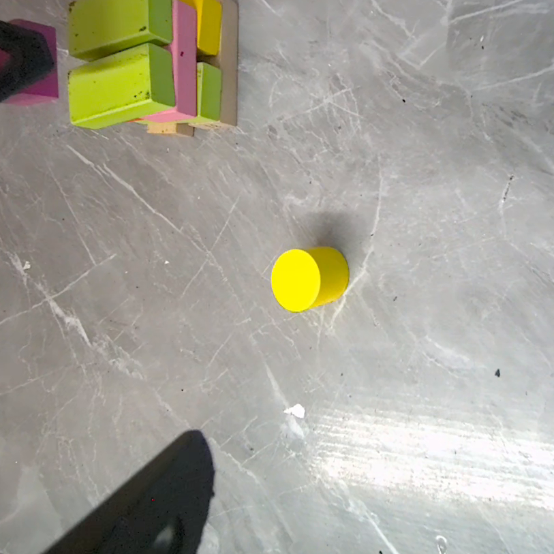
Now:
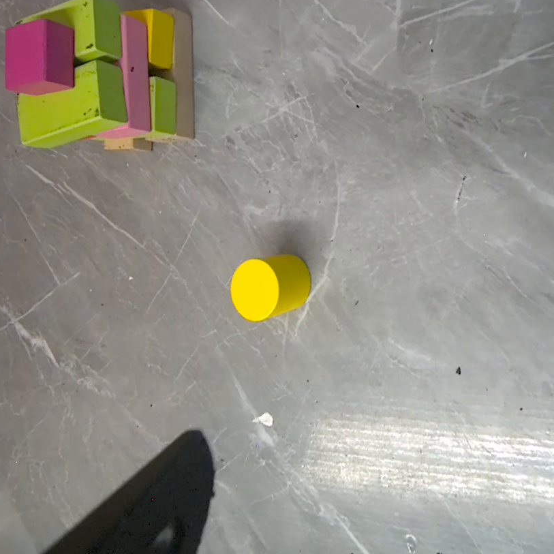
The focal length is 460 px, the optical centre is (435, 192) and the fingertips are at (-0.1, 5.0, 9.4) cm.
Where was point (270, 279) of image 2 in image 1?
[312, 271]
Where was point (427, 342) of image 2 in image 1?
[466, 342]
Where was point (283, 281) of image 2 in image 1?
[325, 274]
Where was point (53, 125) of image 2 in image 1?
[103, 106]
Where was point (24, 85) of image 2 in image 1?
[75, 65]
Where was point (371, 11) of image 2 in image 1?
[421, 6]
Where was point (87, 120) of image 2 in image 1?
[137, 103]
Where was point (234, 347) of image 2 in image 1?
[268, 336]
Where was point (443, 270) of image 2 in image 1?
[486, 270]
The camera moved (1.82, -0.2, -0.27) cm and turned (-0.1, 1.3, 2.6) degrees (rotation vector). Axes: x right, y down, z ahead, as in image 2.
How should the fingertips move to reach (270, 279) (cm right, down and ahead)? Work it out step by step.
Match in image 1: (312, 271)
Lens distortion: small
Corrected for the turn = (312, 271) rotated by (0.1, -1.3, -2.6) degrees = (305, 276)
Parallax in x = 305 − 270 = 35 px
Pixels from centre = 305 − 435 = -130 px
Depth = (focal length × move right − pixels from centre × move ahead) ÷ parallax = (460 × 1.82 − (-130) × (-0.27)) ÷ 35 = (837.2 − 35.1) ÷ 35 = 802.1 ÷ 35 = 22.9 cm
Right of the camera ≈ -8.2 cm
Down from the camera ≈ 4.0 cm
From the fingertips = (right, down, depth) − fingertips = (-8.2, 4.0, 22.9) − (-0.1, 5.0, 9.4) = (-8.1, -1.0, 13.5) cm
Between the fingers? no
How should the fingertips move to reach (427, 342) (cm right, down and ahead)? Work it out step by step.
Match in image 1: (466, 342)
Lens distortion: small
Corrected for the turn = (466, 342) rotated by (0.1, -1.3, -2.6) degrees = (462, 340)
Parallax in x = 462 − 427 = 35 px
Pixels from centre = 462 − 435 = 27 px
Depth = (focal length × move right − pixels from centre × move ahead) ÷ parallax = (460 × 1.82 − 27 × (-0.27)) ÷ 35 = (837.2 − (-7.29)) ÷ 35 = 844.49 ÷ 35 = 24.1 cm
Right of the camera ≈ -0.4 cm
Down from the camera ≈ 7.3 cm
From the fingertips = (right, down, depth) − fingertips = (-0.4, 7.3, 24.1) − (-0.1, 5.0, 9.4) = (-0.3, 2.3, 14.7) cm
Between the fingers? no
